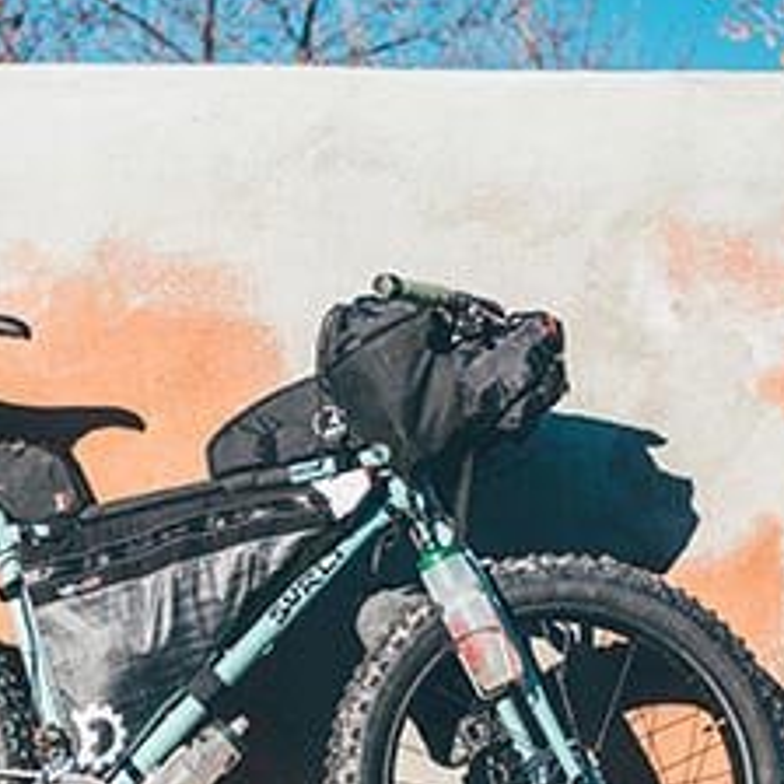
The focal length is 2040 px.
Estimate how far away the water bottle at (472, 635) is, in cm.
387.3
